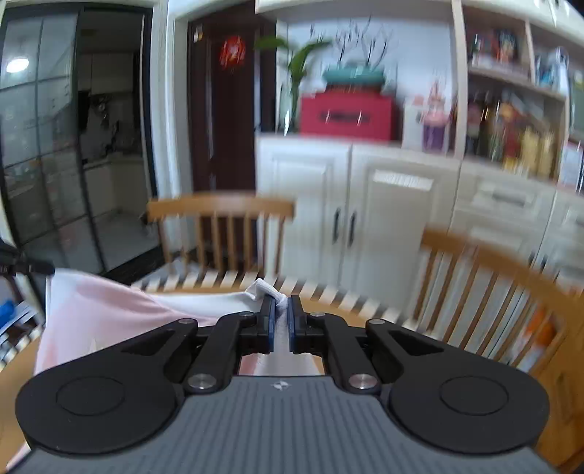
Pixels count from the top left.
lens-to-pixel 248,151 distance (cm): 169
lens-to-pixel 235,70 distance (cm): 146
lens-to-pixel 261,169 distance (cm): 114
lens-to-pixel 378,313 distance (cm): 48
lens-to-pixel 222,141 distance (cm): 176
